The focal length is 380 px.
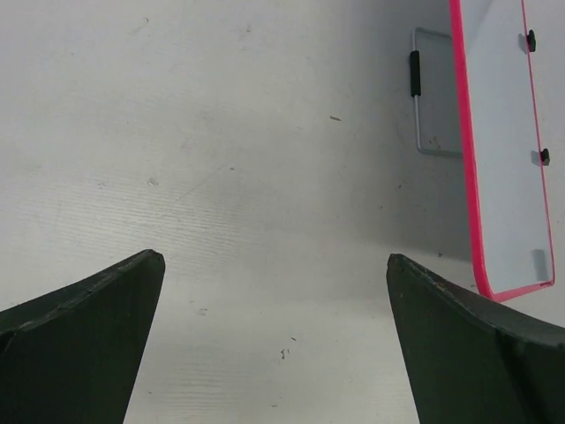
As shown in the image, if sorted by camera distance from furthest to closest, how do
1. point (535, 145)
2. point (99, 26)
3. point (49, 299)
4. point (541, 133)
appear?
point (541, 133) > point (535, 145) > point (99, 26) > point (49, 299)

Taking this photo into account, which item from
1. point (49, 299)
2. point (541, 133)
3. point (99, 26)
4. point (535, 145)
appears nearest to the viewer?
point (49, 299)

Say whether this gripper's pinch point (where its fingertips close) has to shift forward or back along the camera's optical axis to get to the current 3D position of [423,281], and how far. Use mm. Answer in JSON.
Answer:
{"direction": "back", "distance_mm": 39}

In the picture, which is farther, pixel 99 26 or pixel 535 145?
pixel 535 145

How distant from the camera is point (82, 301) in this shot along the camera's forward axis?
94 mm

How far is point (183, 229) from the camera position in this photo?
33.6 centimetres

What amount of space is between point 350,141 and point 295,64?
0.320ft

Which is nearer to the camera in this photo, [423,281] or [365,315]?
[423,281]

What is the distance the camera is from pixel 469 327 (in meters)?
0.081

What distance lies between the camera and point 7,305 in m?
0.288

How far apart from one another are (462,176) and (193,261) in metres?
0.316

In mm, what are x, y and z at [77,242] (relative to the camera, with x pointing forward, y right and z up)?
(309, -166, -25)

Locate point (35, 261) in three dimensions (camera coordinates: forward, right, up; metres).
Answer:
(0.298, -0.193, -0.038)

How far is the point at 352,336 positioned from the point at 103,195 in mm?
260

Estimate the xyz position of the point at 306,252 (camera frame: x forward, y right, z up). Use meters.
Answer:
(0.367, 0.024, -0.039)

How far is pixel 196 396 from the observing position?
317 mm

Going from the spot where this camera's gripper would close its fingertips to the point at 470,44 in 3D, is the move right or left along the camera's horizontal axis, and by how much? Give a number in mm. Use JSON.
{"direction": "right", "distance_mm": 124}

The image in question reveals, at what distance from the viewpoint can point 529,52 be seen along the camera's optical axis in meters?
0.475

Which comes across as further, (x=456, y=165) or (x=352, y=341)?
(x=456, y=165)

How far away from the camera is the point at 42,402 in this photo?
0.078 metres

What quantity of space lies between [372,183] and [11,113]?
332 mm

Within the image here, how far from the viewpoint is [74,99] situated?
1.070 feet

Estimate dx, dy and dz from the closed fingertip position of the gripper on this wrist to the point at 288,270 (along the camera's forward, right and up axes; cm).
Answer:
(20.9, 0.9, -3.6)

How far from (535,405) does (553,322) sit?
1.609 feet

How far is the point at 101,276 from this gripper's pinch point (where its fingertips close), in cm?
6.2

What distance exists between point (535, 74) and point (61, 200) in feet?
1.901

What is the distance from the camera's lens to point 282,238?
362mm
